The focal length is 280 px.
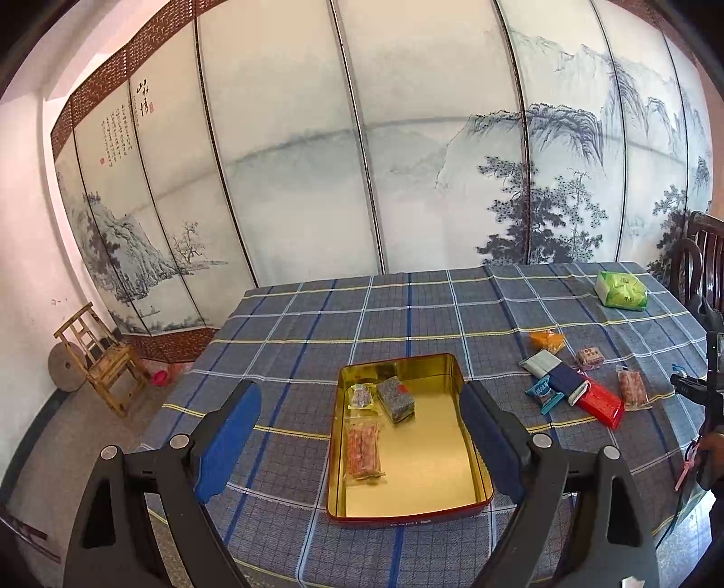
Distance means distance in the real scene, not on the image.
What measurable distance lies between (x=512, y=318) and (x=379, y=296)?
0.306m

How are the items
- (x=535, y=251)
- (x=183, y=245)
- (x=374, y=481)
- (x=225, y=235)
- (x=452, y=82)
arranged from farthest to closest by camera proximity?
1. (x=183, y=245)
2. (x=225, y=235)
3. (x=535, y=251)
4. (x=452, y=82)
5. (x=374, y=481)

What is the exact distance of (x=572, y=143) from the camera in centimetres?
55.4

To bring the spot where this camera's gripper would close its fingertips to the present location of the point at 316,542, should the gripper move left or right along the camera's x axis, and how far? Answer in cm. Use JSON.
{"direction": "left", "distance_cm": 4.8}

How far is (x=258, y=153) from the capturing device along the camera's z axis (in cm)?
73.2

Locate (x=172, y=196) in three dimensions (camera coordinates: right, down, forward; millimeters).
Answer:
(-770, -455, 885)

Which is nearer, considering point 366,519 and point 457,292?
point 366,519

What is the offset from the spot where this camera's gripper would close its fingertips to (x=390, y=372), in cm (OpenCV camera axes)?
(4.6, 6.2, 28.0)

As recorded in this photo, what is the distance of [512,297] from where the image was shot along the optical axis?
0.555 m

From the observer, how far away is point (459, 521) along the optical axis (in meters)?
0.223

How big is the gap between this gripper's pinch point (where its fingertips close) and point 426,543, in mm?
238

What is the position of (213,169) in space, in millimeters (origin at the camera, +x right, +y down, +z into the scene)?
(-507, -479, 779)

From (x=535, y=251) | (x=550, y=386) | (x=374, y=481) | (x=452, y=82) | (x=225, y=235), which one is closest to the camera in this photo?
(x=374, y=481)

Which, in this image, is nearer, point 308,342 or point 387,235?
point 308,342

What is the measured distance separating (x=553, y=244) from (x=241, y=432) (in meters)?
0.980

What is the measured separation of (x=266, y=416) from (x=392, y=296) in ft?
1.262

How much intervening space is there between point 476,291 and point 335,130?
581 mm

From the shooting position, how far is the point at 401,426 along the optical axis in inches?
13.97

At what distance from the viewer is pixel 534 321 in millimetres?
475

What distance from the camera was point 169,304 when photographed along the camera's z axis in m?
1.219

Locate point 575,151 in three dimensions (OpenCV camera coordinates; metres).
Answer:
(0.667, -0.487, 0.567)

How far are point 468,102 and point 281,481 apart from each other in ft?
3.016

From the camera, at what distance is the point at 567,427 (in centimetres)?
27.6

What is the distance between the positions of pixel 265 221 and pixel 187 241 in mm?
439

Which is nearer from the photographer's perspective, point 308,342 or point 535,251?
point 308,342

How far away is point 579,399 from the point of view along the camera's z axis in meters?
0.294

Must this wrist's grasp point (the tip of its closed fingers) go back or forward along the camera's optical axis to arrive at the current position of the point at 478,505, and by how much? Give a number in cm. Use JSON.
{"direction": "forward", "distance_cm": 7.4}
